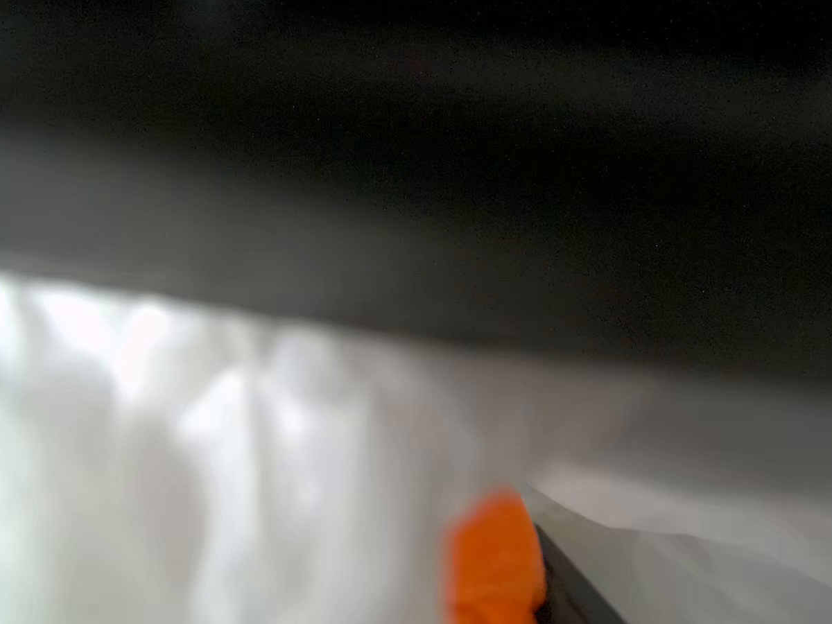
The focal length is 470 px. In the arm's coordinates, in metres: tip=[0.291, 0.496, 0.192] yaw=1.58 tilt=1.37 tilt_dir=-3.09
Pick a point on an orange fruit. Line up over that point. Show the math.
Orange fruit: at (492, 600)
Spot straight below the gripper: (349, 558)
Gap right in the picture: about 0.025 m
Gap up in the picture: about -0.018 m
Picture right, in the arm's axes = (cos(yaw), sin(yaw)) = (cos(1.58), sin(1.58)) = (-0.009, 1.000)
Picture up, in the arm's axes = (-sin(yaw), cos(yaw)) = (-1.000, -0.009)
Move = gap right * picture right + gap up * picture up = 0.025 * (-0.009, 1.000) + (-0.018) * (-1.000, -0.009) = (0.018, 0.025) m
Goal = tip + move = (0.291, 0.496) + (0.018, 0.025) = (0.309, 0.521) m
Length of the move = sqrt(0.018^2 + 0.025^2) = 0.031 m
Already lined up (within 0.02 m)? 0.031 >= 0.02, so no
